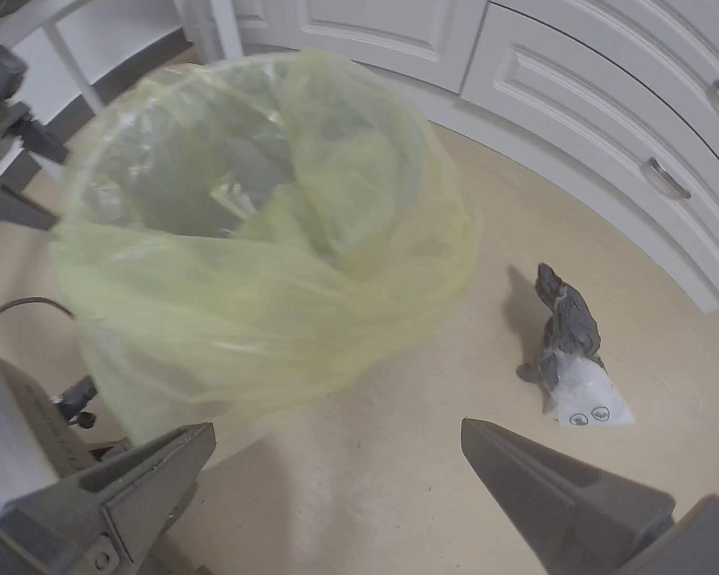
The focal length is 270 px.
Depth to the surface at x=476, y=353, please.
33.9 centimetres
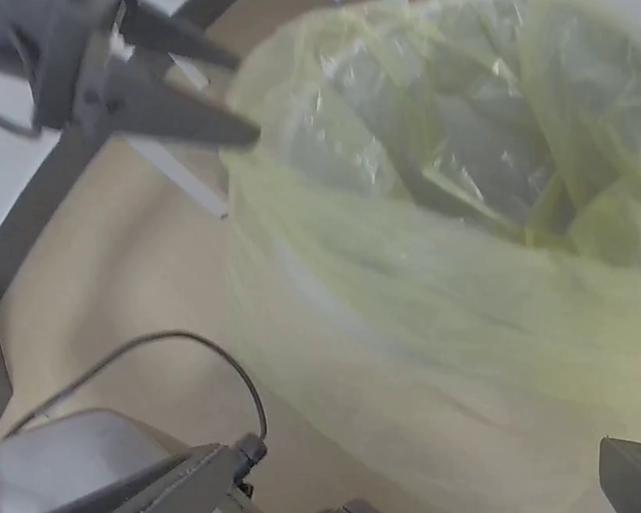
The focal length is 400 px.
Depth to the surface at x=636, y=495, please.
6.2 centimetres
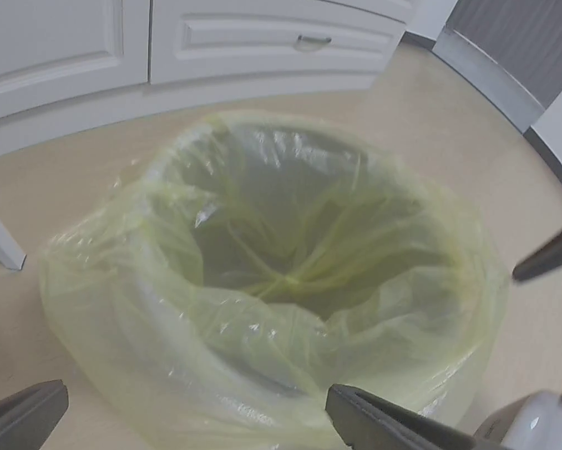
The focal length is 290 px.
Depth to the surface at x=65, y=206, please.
36.2 centimetres
